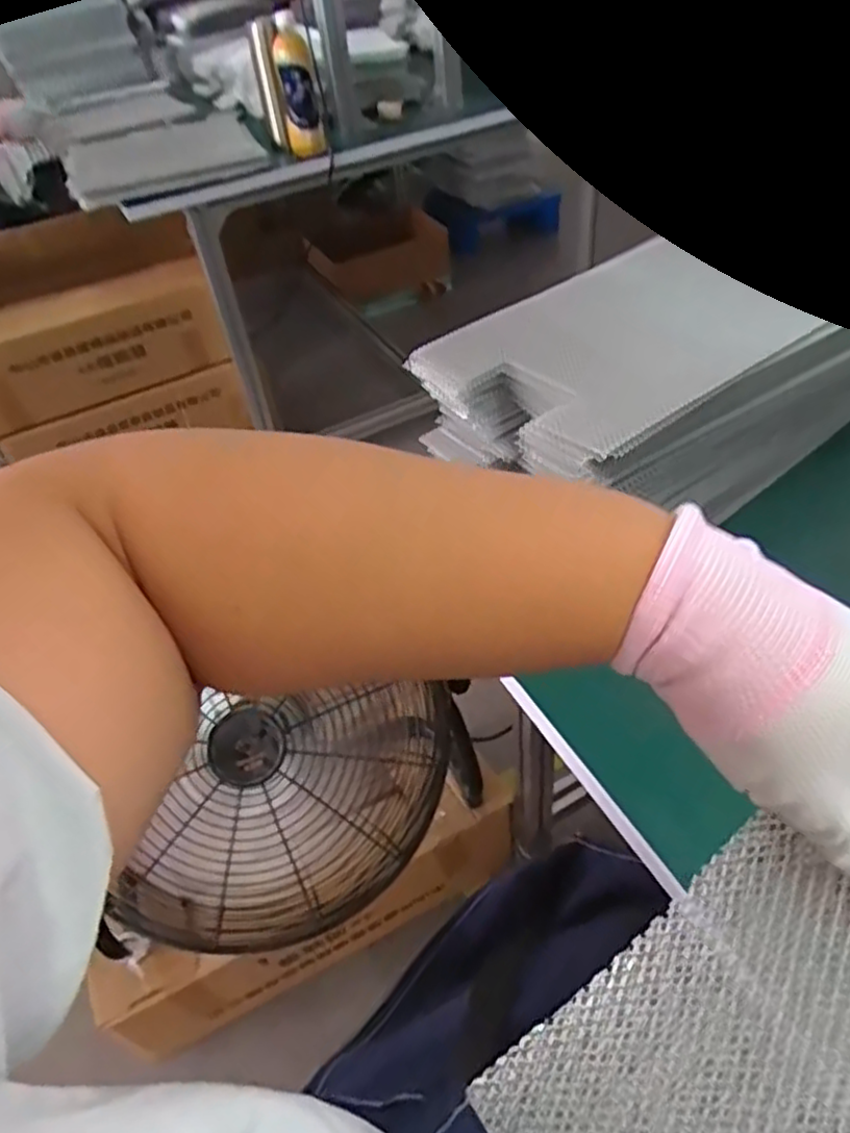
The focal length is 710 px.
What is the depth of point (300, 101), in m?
1.35
